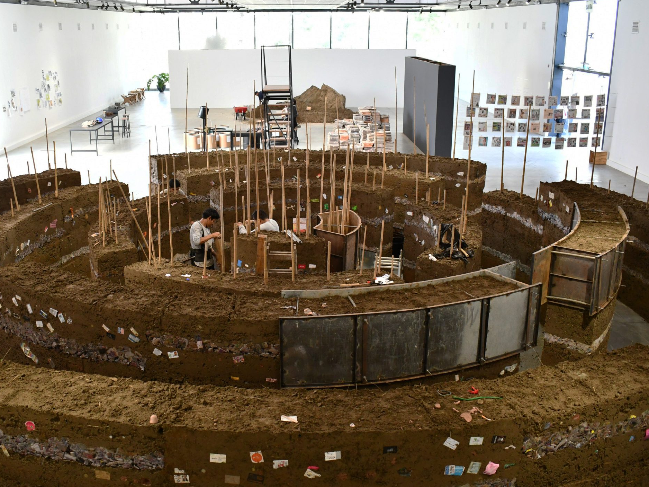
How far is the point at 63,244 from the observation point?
36.7 feet

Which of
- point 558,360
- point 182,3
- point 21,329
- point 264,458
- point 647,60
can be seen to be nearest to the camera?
point 264,458

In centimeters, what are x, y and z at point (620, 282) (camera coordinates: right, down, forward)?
(397, 52, 921)

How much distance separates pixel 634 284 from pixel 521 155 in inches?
495

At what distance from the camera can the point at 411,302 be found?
21.9 ft

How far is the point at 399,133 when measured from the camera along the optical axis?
26081 millimetres

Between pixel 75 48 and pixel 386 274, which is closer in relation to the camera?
pixel 386 274

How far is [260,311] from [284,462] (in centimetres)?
195

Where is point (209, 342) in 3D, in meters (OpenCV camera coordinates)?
(-1.09, 0.94, 6.31)

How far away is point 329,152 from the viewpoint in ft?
47.5

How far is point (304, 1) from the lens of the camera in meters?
25.7

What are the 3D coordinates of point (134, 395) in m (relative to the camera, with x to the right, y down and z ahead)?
(-1.43, 1.15, 4.98)

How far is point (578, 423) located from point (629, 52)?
55.1 ft

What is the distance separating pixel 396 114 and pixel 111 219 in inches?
271

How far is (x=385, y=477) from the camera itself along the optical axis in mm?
4715

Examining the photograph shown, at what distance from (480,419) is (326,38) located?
110ft

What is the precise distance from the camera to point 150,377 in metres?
6.53

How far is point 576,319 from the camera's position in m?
8.11

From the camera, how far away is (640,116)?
18.3 metres

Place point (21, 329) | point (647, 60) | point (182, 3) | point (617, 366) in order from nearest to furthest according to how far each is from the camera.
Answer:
point (617, 366)
point (21, 329)
point (647, 60)
point (182, 3)

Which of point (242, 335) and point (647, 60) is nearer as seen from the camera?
point (242, 335)

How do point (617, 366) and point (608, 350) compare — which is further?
point (608, 350)

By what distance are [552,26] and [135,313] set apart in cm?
2164
